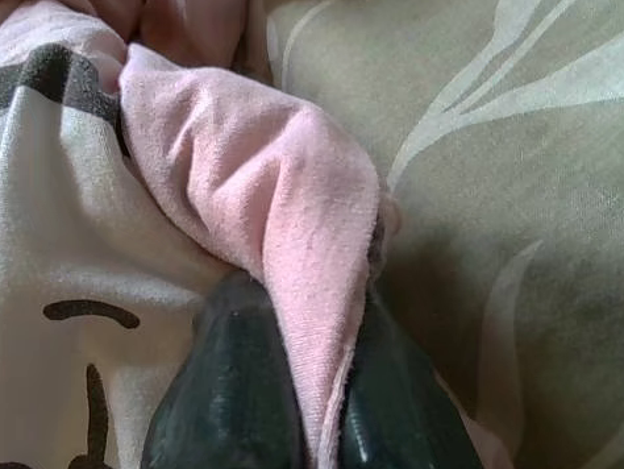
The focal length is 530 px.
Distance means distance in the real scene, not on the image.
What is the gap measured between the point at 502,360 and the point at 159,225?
3.18 inches

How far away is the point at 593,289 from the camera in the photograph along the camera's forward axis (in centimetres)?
11.1

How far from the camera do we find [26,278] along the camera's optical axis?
0.09 metres

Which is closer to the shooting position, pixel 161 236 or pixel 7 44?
pixel 161 236

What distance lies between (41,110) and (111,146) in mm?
17

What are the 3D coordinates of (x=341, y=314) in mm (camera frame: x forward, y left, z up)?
(63, -3, -10)

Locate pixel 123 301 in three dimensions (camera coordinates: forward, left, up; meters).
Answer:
(0.092, 0.034, -0.012)

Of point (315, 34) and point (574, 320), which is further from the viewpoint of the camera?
point (315, 34)

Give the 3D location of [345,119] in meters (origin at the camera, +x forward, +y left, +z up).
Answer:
(0.149, -0.009, 0.032)

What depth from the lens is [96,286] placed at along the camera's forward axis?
91 mm

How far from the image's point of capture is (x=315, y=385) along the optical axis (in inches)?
2.36

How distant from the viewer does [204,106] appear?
93 mm

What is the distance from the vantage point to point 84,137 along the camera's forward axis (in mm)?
95

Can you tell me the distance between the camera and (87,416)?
105 mm

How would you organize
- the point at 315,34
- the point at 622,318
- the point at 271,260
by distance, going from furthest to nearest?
the point at 315,34
the point at 622,318
the point at 271,260

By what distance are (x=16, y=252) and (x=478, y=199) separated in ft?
0.32

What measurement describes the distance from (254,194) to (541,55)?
8.3 centimetres

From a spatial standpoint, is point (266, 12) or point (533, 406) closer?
point (533, 406)

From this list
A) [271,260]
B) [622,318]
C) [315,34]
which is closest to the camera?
[271,260]

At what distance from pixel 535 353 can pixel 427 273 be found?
0.096 feet

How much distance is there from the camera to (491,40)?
0.430ft

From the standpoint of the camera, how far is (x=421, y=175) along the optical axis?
5.20 inches

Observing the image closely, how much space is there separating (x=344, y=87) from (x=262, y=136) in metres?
0.07
